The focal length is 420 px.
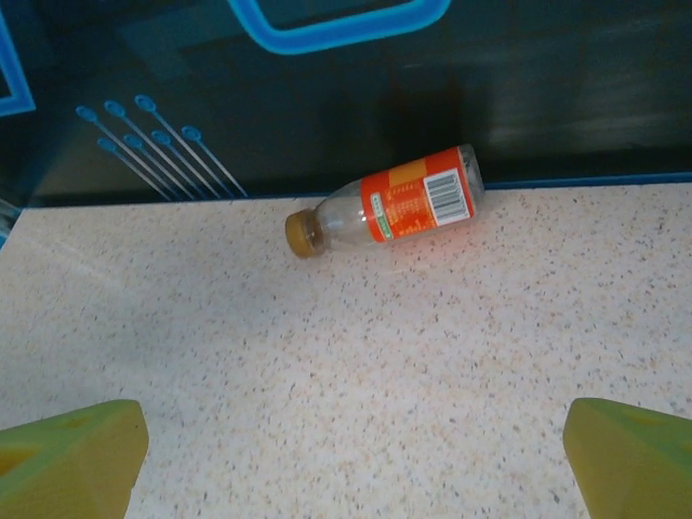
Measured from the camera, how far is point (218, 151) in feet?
1.30

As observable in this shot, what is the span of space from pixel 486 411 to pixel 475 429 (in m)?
0.01

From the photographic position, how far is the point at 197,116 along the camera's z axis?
357 millimetres

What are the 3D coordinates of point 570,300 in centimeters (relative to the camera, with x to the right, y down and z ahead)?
(15.3, 2.5, 28.9)

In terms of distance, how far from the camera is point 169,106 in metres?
0.35

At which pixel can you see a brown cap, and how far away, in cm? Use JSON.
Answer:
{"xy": [305, 234], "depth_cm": 34.2}

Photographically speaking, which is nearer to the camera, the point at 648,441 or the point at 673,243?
the point at 648,441

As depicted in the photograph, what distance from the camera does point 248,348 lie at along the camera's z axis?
36.1cm

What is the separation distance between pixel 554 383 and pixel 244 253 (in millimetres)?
284

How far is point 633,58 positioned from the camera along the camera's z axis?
0.791 ft

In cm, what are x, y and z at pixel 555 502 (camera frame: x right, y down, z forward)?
(12.1, 13.9, 24.4)

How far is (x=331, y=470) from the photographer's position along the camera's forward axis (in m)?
0.29

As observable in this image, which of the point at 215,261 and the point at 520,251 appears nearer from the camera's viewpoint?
the point at 520,251

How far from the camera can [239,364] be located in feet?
1.17

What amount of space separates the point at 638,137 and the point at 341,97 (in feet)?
0.69

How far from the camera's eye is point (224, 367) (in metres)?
0.36

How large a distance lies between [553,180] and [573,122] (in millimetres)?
56

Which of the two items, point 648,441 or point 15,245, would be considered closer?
point 648,441
